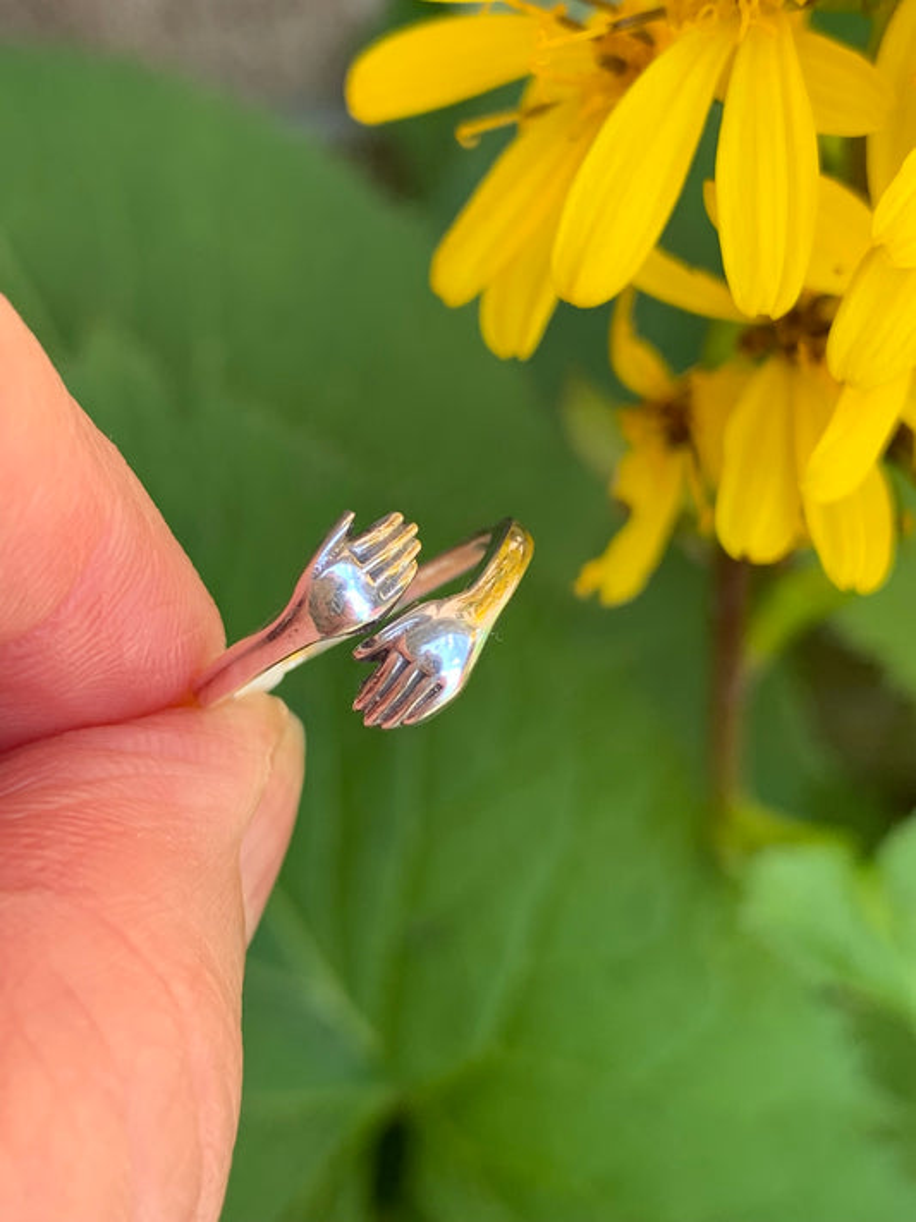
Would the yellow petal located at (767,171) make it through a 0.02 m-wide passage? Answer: Yes
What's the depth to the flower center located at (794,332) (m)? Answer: 0.153
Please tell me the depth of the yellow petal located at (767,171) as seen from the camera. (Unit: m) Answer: 0.139
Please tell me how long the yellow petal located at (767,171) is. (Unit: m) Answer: 0.022
